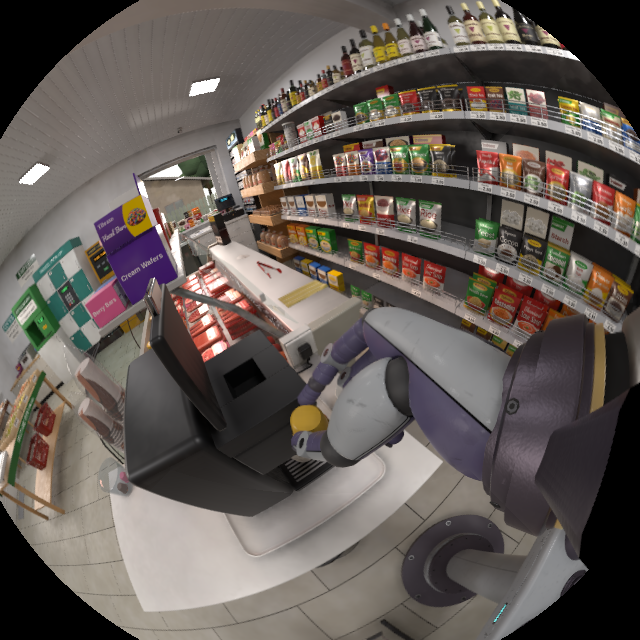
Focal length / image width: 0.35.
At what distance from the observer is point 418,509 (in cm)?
74.9

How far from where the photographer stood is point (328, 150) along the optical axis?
5.509ft

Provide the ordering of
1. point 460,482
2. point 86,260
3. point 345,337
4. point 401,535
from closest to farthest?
point 345,337, point 401,535, point 460,482, point 86,260

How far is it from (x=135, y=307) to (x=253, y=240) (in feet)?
11.483

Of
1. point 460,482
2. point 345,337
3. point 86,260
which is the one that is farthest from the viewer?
point 86,260

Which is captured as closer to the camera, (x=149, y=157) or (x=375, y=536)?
(x=375, y=536)

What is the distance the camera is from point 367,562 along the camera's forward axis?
57.8 centimetres

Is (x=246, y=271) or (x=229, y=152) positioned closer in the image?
(x=246, y=271)

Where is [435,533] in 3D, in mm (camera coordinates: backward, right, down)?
(-591, 548, 1013)

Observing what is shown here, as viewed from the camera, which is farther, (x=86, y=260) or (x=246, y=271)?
(x=86, y=260)

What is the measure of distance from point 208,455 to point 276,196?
10.847 feet

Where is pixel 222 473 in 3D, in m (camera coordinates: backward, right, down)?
(-0.194, -0.112, 0.176)

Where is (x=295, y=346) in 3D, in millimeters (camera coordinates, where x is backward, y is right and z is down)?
(-593, -66, 72)

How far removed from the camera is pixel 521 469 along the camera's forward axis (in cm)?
2.4

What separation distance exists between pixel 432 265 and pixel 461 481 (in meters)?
1.234

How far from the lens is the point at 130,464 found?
13.5 cm

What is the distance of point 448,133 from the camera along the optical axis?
83.2 centimetres

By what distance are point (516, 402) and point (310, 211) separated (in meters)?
1.982

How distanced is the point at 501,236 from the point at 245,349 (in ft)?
3.495

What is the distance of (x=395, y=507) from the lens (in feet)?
1.003

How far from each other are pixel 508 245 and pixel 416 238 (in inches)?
19.95

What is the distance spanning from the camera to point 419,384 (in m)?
0.065

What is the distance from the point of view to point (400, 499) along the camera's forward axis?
12.47 inches
